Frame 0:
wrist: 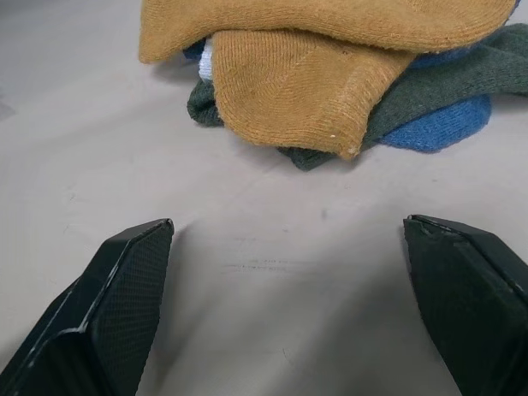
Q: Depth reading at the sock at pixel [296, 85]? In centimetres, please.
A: 11.3 cm
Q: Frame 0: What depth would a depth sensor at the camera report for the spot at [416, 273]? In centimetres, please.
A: 8.7 cm
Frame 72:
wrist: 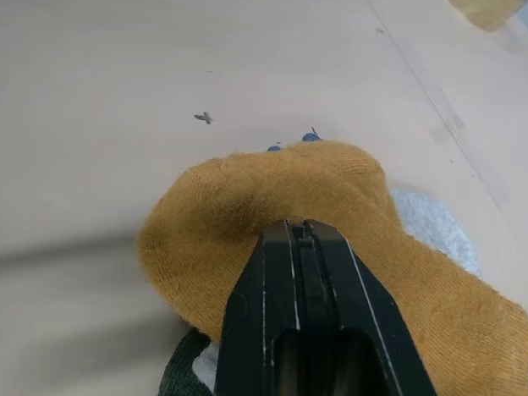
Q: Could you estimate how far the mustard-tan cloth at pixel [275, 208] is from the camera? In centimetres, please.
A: 10.5 cm
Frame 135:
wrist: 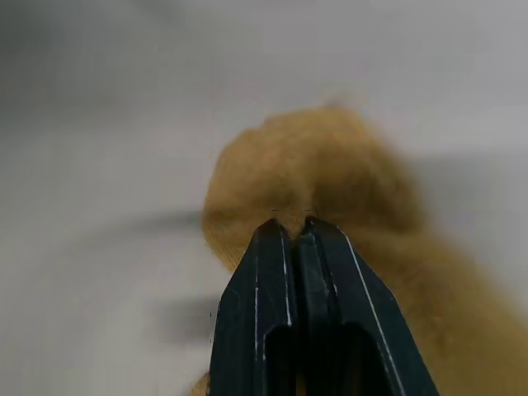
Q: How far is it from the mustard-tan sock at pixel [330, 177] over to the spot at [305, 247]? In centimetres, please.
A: 3.7 cm
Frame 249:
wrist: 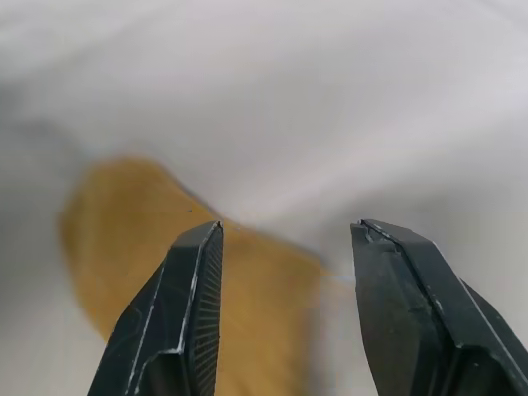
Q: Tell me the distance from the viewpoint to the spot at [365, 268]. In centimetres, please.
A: 8.9 cm
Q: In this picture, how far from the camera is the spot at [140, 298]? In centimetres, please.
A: 6.7 cm
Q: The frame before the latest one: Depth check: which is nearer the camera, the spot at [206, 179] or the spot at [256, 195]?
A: the spot at [256, 195]
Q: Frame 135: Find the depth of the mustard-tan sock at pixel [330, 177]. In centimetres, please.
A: 10.3 cm
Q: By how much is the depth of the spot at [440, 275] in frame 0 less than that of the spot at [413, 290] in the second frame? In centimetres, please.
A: 2.7 cm
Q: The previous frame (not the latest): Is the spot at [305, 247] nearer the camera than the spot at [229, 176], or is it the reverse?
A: the spot at [305, 247]
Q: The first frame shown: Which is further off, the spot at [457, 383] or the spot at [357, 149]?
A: the spot at [357, 149]
